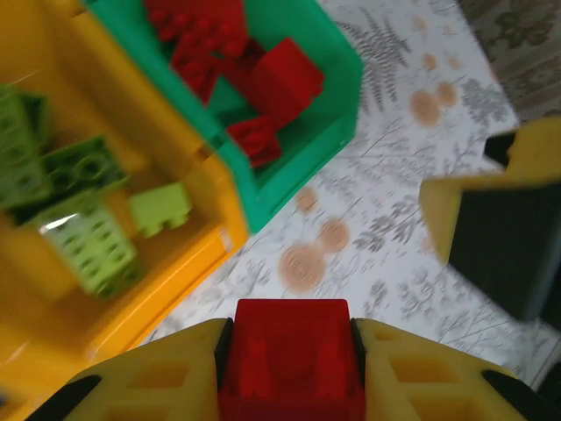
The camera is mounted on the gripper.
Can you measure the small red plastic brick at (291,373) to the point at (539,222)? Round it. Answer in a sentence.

Taking depth into account, the small red plastic brick at (291,373) and the point at (539,222) are 9 cm apart.

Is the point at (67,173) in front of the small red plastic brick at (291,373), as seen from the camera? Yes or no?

no

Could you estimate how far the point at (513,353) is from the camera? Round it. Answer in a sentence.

The point at (513,353) lies at roughly 35 cm from the camera.

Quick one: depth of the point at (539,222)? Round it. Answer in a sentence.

The point at (539,222) lies at roughly 11 cm from the camera.

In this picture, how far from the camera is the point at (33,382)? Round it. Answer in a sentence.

The camera sees the point at (33,382) at a depth of 15 cm.

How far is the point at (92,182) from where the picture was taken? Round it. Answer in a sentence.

The point at (92,182) sits 20 cm from the camera.

